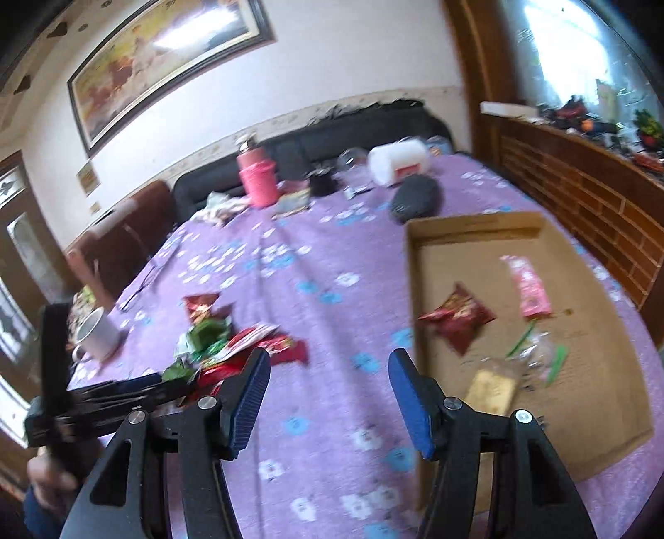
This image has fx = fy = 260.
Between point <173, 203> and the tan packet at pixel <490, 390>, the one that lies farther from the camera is point <173, 203>.
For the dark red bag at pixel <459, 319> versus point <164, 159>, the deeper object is point <164, 159>.
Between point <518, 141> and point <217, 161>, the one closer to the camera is point <518, 141>.
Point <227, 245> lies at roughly 49 centimetres from the camera.
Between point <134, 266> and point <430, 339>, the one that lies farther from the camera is point <134, 266>.
